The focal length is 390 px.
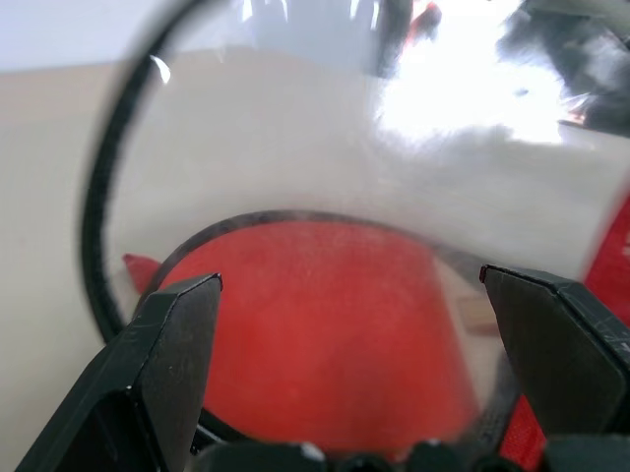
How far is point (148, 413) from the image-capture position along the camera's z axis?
0.199 feet

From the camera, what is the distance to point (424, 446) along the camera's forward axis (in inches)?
1.94

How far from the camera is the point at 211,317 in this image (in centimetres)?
9.5

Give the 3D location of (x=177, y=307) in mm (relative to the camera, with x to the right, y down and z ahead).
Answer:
(-27, 14, 76)

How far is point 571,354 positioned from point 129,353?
0.253 ft

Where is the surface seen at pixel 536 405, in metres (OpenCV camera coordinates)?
(0.045, 0.034, 0.078)

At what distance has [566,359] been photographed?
71 millimetres

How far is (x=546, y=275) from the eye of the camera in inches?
3.28

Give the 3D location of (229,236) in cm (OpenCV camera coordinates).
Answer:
(-4.4, -0.1, 20.3)

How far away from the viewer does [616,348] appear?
2.38 inches

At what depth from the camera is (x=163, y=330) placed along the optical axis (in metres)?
0.068

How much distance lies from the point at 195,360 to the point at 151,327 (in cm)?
1.7

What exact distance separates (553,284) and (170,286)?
0.081 meters

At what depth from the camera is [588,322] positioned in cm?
6.7

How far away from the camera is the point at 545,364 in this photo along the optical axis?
0.250ft
